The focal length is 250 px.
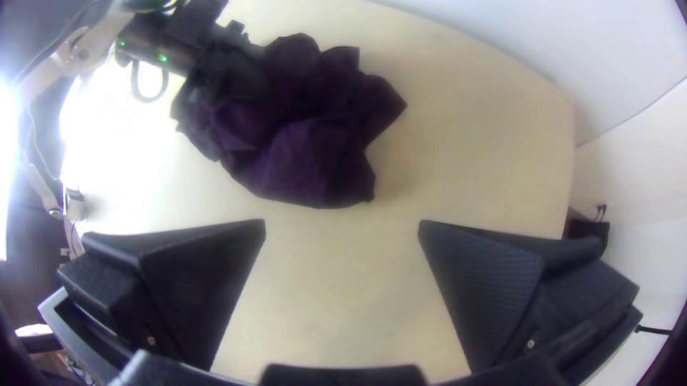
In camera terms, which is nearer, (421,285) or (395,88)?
(421,285)

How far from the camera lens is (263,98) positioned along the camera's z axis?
24.9cm

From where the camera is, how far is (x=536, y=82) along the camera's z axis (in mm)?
332

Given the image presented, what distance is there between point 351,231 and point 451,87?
0.258m

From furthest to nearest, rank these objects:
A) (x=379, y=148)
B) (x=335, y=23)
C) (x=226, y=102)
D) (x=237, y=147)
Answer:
(x=335, y=23) > (x=379, y=148) > (x=237, y=147) > (x=226, y=102)

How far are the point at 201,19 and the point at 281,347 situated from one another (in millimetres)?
411

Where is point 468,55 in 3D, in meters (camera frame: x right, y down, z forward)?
(0.211, -0.185, 0.351)

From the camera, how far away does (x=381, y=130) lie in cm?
32.3

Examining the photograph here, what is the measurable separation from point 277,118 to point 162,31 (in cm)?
16.4

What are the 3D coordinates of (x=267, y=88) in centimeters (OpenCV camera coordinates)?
(-8.1, -8.0, 24.2)

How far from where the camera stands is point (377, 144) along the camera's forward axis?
12.77 inches

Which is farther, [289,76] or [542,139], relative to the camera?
[542,139]

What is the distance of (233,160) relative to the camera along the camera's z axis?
300 mm

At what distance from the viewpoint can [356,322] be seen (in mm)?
270

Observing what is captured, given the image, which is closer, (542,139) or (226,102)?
(226,102)

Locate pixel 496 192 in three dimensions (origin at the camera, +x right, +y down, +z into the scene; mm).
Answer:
(213, 40, 296)

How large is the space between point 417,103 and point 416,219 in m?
0.163

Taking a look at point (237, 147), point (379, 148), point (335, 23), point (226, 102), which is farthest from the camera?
point (335, 23)

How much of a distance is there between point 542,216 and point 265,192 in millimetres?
398

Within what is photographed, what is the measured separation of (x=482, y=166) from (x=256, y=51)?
0.323m

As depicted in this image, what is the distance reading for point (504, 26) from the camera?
0.386m

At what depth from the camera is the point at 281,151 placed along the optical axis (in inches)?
10.10

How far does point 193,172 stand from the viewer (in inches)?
13.15
